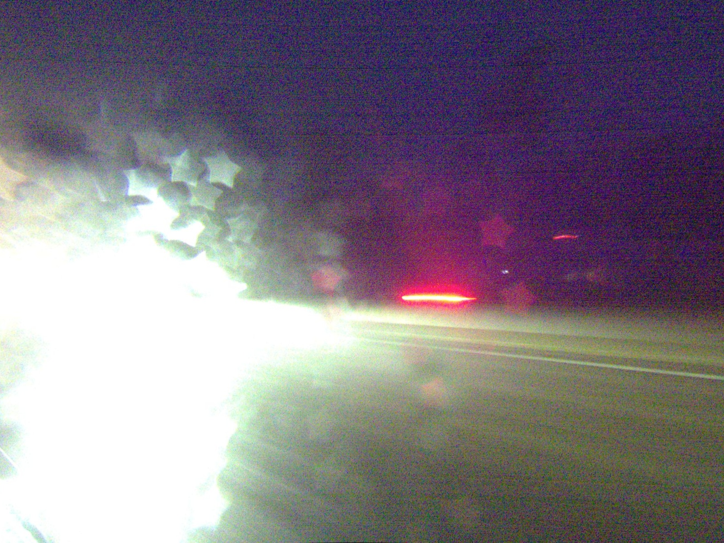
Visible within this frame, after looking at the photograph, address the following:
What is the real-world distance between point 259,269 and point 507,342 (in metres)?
58.1

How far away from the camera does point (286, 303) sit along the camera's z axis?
50.1ft

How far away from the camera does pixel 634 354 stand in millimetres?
8364

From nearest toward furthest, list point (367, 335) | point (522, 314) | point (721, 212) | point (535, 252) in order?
point (522, 314), point (367, 335), point (721, 212), point (535, 252)

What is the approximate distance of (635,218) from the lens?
3508 centimetres

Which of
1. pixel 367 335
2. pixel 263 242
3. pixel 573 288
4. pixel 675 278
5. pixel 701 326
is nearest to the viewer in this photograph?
pixel 701 326

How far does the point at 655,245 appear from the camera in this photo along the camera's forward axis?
37.1m

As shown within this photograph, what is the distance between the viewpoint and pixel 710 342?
7.78 m

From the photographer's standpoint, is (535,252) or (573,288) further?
(535,252)

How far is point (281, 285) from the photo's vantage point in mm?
64244

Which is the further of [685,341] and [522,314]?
[522,314]

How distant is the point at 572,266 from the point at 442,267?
12732 mm

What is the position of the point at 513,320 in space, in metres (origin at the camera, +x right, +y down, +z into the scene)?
(3.36, 1.06, 10.05)

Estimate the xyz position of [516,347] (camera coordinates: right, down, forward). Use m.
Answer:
(3.33, 1.60, 9.80)

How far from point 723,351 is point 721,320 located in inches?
19.9

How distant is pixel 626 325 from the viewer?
8630 mm

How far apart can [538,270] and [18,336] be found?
139ft

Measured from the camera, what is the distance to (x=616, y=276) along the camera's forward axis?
3569 centimetres

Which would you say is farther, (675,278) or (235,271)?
(235,271)

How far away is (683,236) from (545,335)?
30466 mm

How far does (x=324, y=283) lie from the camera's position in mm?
61077

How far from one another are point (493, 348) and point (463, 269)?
140ft

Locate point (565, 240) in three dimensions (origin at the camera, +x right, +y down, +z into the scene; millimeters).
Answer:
(17048, -2502, 37973)
